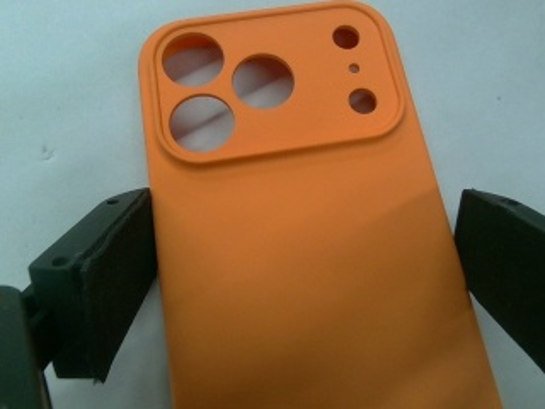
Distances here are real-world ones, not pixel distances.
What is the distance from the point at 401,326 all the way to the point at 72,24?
132 mm

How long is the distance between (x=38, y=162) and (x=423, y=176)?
107 millimetres

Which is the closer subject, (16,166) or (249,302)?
(249,302)

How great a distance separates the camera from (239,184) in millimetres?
88

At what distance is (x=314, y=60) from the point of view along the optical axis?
95 mm

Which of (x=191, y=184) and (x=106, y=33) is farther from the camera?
(x=106, y=33)

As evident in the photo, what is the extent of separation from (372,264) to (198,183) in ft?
0.147

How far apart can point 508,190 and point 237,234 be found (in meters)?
0.083

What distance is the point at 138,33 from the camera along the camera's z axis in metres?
0.119

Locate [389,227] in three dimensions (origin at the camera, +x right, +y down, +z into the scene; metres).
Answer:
(0.027, 0.005, 0.087)

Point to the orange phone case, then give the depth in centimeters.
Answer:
[305,256], 8.5 centimeters

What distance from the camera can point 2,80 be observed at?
113 millimetres

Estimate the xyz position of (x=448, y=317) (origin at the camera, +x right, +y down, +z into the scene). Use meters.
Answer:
(0.040, 0.026, 0.084)

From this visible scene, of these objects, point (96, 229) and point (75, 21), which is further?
point (75, 21)

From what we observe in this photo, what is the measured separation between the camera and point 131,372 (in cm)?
9.5

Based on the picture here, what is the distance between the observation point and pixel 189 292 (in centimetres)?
8.2

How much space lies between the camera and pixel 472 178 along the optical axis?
0.111 metres

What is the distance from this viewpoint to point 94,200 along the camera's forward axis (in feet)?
0.345
